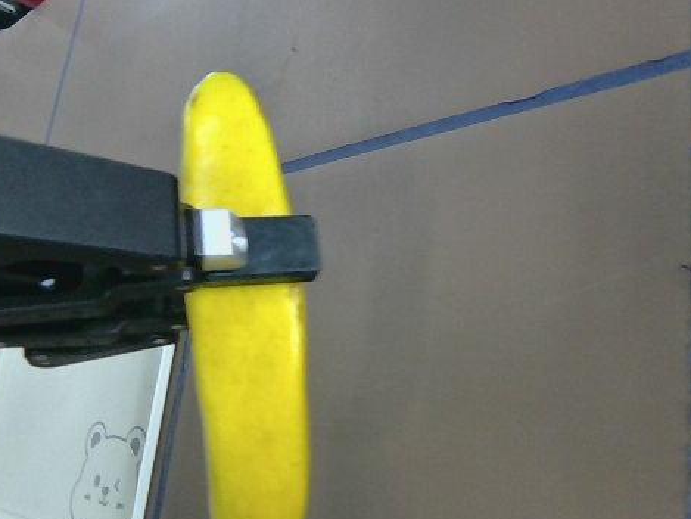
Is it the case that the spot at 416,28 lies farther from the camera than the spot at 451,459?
Yes.
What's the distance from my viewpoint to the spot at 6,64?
111.6 centimeters.
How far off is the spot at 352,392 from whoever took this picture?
43.0 centimeters.
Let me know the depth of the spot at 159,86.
72.8 centimeters.
